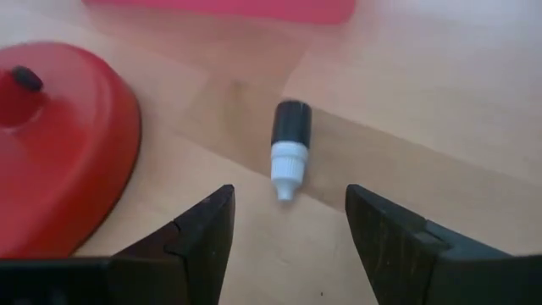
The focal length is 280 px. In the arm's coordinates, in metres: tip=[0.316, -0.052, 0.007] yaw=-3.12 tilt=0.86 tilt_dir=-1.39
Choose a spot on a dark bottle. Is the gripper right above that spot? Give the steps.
Dark bottle: pixel (290, 150)
Spot straight below the gripper: (300, 213)
Gap right in the image ~ -0.002 m
Gap up in the image ~ 0.024 m
Image right, in the arm's axes = (cos(yaw), sin(yaw)) = (cos(-3.12), sin(-3.12)) = (-1.000, -0.022)
Image up, in the arm's axes = (-sin(yaw), cos(yaw)) = (0.022, -1.000)
Move = gap right * image right + gap up * image up = -0.002 * (-1.000, -0.022) + 0.024 * (0.022, -1.000) = (0.003, -0.024) m
Goal = tip + move = (0.316, -0.052) + (0.003, -0.024) = (0.319, -0.076) m
Distance to move = sqrt(0.003**2 + (-0.024)**2) = 0.024 m
Lined up (within 0.02 m)? 0.024 >= 0.02, so no
